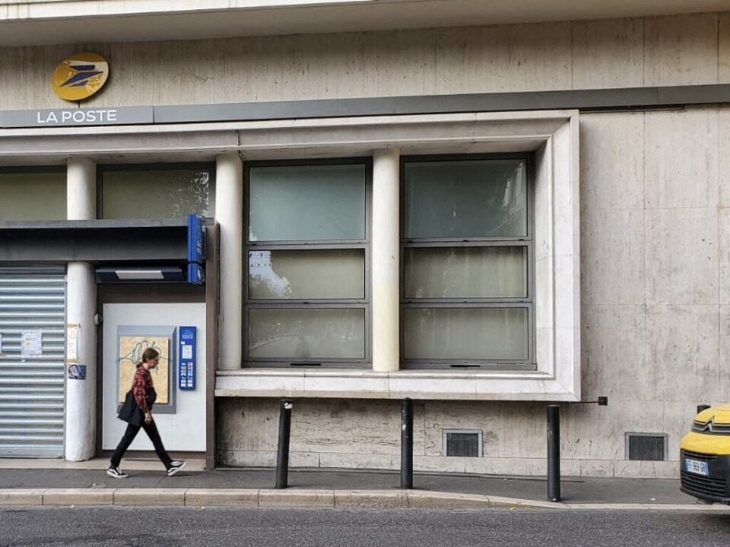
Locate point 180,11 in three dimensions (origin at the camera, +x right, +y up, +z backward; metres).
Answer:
(-2.45, 3.49, -7.29)

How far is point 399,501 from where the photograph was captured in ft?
20.1

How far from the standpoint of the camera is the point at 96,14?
7359mm

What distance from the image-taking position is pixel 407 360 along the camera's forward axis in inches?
316

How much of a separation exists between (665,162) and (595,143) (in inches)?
37.5

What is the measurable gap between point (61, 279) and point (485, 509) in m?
6.63

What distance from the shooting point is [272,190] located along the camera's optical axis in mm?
8289

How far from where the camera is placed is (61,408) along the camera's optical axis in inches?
316

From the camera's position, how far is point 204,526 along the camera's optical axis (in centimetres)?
546

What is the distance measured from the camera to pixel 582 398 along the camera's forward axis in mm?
7320

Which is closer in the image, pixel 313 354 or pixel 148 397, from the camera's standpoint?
pixel 148 397

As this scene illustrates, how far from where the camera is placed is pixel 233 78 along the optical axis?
7805 mm

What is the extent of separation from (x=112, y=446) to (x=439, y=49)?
7394 millimetres

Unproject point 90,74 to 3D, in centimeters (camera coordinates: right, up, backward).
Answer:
(-397, 289, -793)

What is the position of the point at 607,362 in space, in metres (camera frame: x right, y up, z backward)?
(3.25, -1.18, -7.32)

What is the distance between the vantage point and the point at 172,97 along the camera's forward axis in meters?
7.84

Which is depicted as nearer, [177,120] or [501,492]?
[501,492]

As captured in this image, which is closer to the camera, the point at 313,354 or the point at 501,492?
the point at 501,492

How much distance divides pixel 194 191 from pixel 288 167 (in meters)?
1.49

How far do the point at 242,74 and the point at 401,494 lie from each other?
598 cm

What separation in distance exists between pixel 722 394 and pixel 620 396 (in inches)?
50.6
